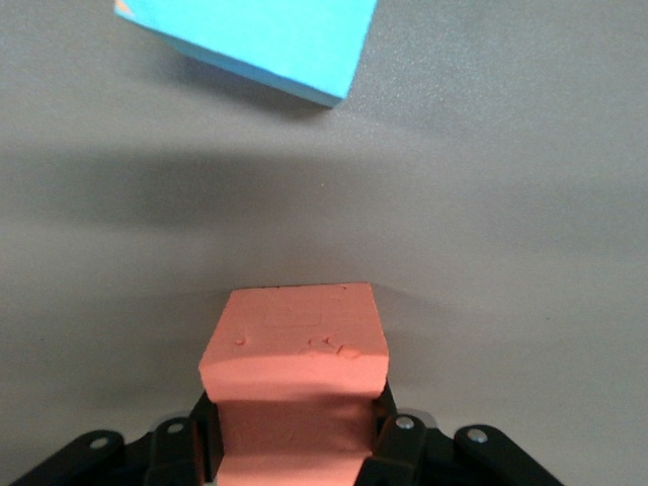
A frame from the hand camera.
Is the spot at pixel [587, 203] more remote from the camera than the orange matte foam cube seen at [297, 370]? yes
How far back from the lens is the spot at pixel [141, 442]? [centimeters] around 11.5 centimeters
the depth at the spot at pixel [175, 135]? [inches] around 6.2 inches
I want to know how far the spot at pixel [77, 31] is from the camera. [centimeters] around 14.6 centimeters
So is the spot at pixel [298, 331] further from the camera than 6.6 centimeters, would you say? yes
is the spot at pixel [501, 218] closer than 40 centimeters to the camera yes
